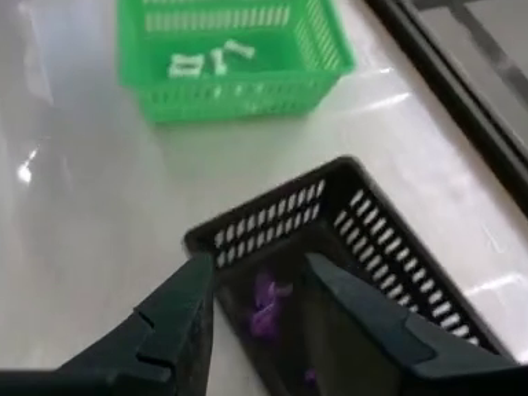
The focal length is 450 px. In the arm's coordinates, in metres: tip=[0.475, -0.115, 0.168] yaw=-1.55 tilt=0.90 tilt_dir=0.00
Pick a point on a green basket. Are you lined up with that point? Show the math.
Green basket: at (226, 41)
Going straight down, the gripper lands at: (236, 384)
Gap right in the picture ≈ -0.007 m
Gap up in the picture ≈ 0.258 m
Picture right, in the arm's axes = (cos(yaw), sin(yaw)) = (cos(-1.55), sin(-1.55)) = (0.021, -1.000)
Picture up, in the arm's axes = (-sin(yaw), cos(yaw)) = (1.000, 0.021)
Move = gap right × picture right + gap up × picture up = -0.007 × (0.021, -1.000) + 0.258 × (1.000, 0.021) = (0.258, 0.012) m
Goal = tip + move = (0.475, -0.115) + (0.258, 0.012) = (0.733, -0.103) m
Distance to move = √(0.258² + 0.012²) = 0.258 m
Lined up (within 0.02 m)? 0.258 ≥ 0.02, so no
